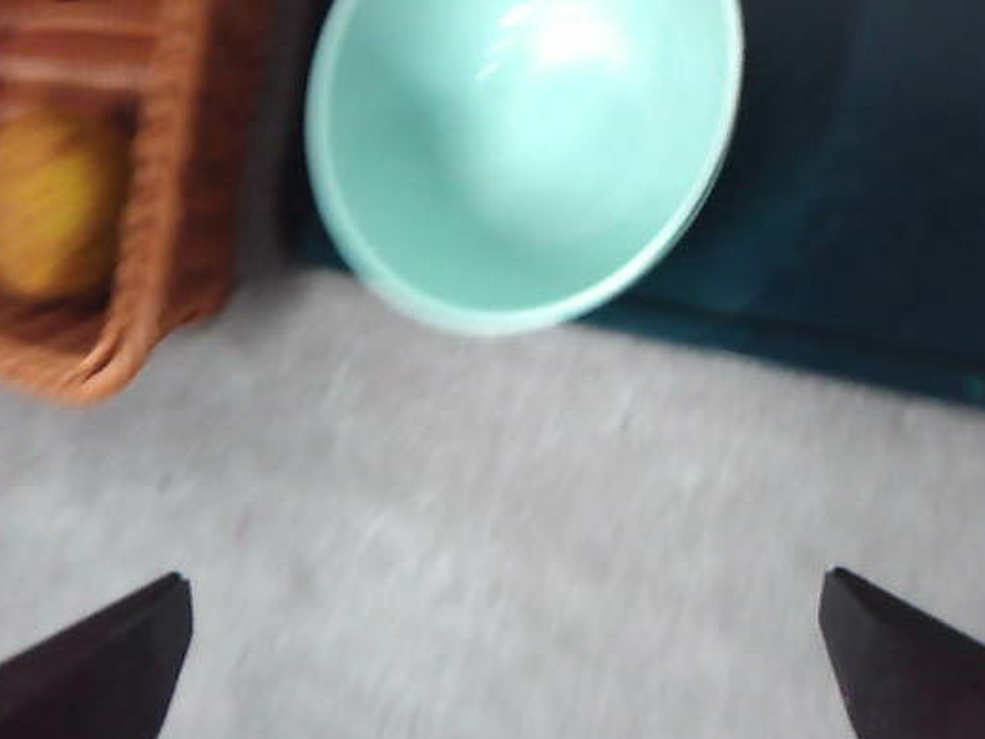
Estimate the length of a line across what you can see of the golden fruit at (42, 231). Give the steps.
Real size ≈ 7.4 cm
Opposite edges: (31, 303), (62, 106)
Size in the image = √((62 − 31)² + (303 − 106)²) = 199 px
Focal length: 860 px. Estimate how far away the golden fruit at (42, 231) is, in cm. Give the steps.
Distance = focal length × real size ÷ size in the image = 860 × 7.4 ÷ 199 = 32.0 cm
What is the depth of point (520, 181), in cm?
27.4
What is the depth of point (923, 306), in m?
0.228
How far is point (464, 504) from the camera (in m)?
0.293
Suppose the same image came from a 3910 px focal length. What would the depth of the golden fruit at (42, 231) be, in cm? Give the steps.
Distance = focal length × real size ÷ size in the image = 3910 × 7.4 ÷ 199 = 145.4 cm
